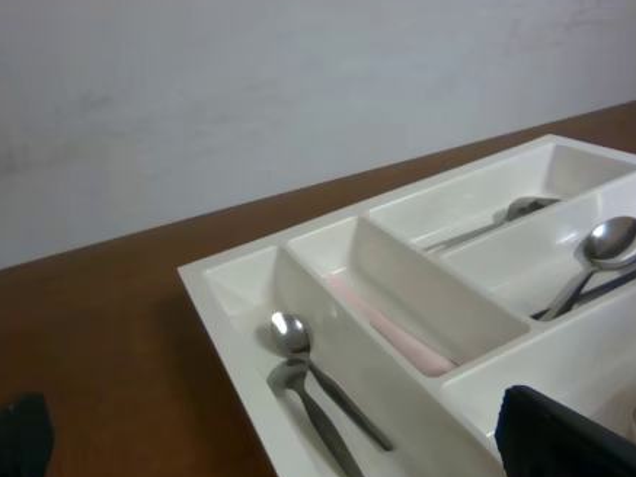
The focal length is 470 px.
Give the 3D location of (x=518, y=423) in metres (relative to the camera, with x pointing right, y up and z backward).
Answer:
(0.037, -0.035, -0.091)

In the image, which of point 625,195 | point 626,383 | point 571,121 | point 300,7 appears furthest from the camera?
point 571,121

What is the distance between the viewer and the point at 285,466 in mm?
227

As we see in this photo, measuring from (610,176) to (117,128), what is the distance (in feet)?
1.719

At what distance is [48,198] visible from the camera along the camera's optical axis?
0.541 meters

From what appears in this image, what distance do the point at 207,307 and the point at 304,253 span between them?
0.111m

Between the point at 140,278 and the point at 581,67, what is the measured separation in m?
0.674

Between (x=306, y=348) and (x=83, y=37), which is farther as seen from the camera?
(x=83, y=37)

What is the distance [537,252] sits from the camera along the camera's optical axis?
41.1 cm

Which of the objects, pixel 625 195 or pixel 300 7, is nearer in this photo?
pixel 625 195

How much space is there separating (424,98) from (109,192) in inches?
16.83

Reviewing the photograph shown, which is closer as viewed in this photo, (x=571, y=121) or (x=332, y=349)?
(x=332, y=349)

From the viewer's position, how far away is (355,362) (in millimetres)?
324

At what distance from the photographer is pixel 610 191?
17.04 inches

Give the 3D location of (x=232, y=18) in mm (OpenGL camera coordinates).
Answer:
(-98, 250, -532)

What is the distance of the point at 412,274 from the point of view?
1.270 feet

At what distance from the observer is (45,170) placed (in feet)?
1.733

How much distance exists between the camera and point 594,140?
649 millimetres

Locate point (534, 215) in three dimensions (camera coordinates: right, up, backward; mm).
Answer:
(177, 18, -403)

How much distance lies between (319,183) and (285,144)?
0.073 metres

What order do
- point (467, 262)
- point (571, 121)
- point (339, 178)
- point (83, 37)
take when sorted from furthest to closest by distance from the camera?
1. point (571, 121)
2. point (339, 178)
3. point (83, 37)
4. point (467, 262)

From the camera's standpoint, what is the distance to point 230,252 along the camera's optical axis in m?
0.411

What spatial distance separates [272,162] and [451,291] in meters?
0.338
